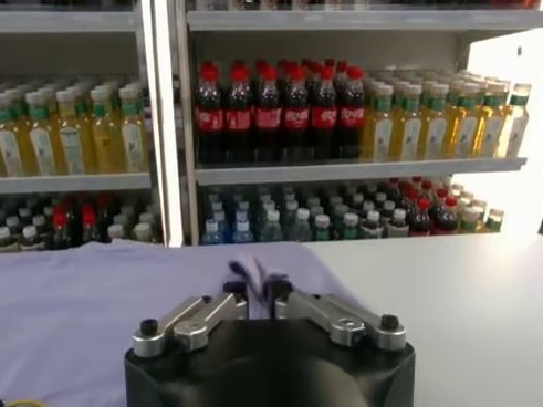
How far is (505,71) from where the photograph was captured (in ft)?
3.734

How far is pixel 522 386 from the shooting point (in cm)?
24.9

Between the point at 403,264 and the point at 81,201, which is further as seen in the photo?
the point at 81,201

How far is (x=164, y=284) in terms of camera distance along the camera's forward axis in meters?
0.337

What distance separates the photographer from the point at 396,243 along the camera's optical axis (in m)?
0.426

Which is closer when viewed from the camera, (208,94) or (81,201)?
(208,94)

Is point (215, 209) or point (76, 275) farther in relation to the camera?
point (215, 209)

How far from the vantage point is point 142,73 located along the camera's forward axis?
72.0 centimetres

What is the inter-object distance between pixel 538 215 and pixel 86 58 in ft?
4.623

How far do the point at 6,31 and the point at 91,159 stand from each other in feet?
1.044

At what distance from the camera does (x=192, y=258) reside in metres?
0.380

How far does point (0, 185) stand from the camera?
2.756 feet

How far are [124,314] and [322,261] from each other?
19.9cm

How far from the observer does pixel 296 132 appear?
923mm

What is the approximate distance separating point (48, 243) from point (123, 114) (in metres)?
0.394

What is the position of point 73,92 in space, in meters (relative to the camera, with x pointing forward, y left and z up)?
(0.845, 0.473, 0.265)

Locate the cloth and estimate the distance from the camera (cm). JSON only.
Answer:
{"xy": [23, 310], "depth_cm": 29.6}

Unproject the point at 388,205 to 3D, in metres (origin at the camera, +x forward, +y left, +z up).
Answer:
(1.078, -0.335, -0.006)
